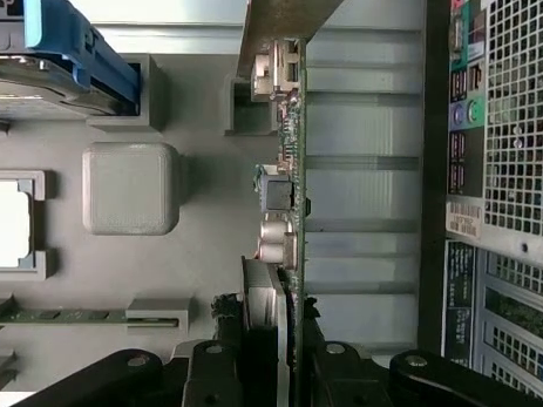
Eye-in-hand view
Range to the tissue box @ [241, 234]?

Not in frame.

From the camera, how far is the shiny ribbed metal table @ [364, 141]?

About 291 millimeters.

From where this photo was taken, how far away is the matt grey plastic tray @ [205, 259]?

About 285 millimeters.

